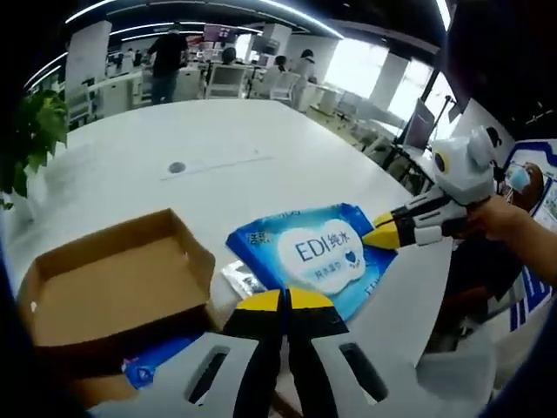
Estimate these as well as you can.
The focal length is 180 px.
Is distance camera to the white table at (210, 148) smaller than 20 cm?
no

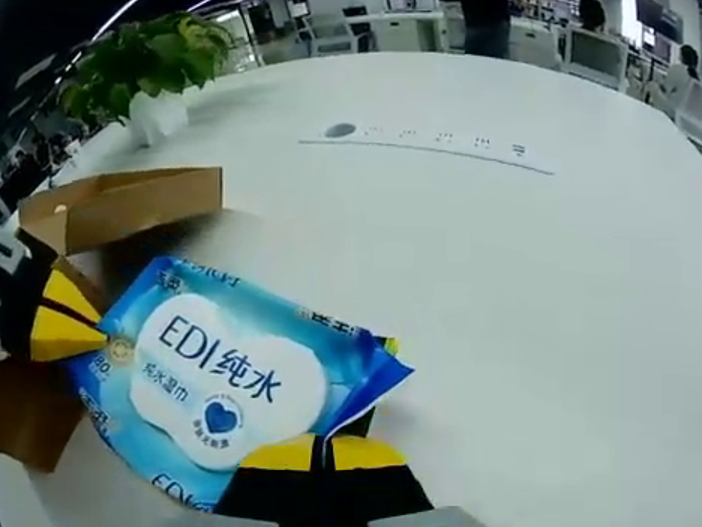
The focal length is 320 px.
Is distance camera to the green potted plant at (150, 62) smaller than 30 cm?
no

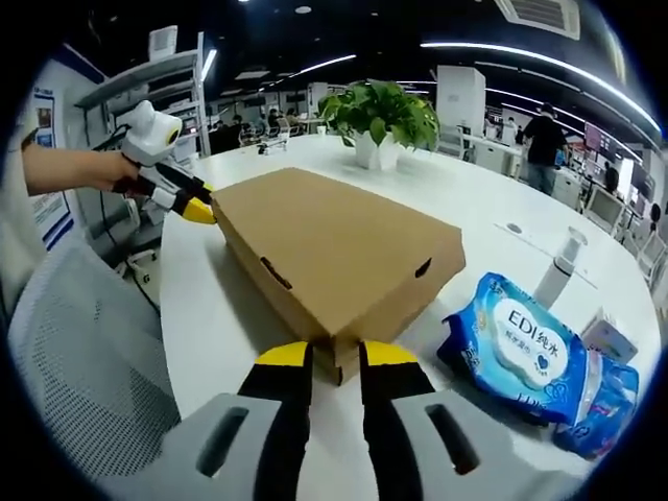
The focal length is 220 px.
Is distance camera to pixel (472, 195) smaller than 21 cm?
no

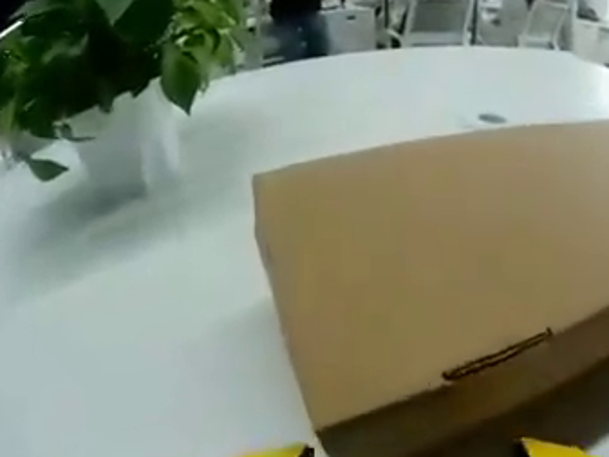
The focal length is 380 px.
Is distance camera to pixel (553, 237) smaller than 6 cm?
no

